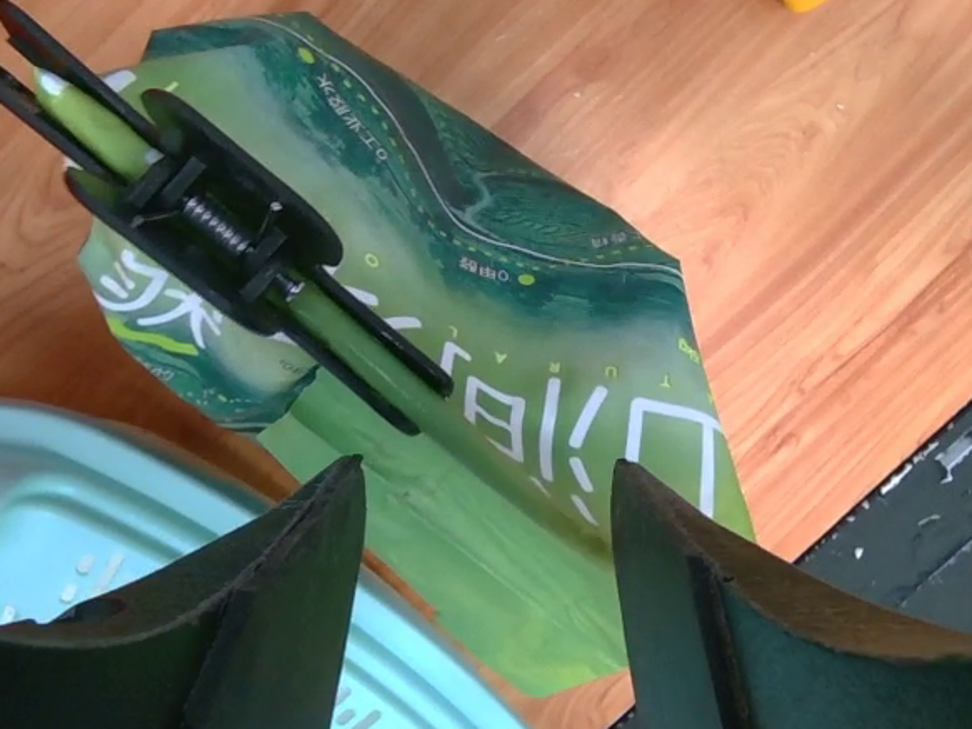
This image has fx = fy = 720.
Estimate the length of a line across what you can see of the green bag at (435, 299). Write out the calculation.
Real size ≈ 12.8 cm
Opposite edges: (286, 469), (547, 172)
Size in pixels = √((547 - 286)² + (469 - 172)²) = 395 px
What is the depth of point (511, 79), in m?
0.310
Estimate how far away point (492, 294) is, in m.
0.194
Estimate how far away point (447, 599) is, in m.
0.211
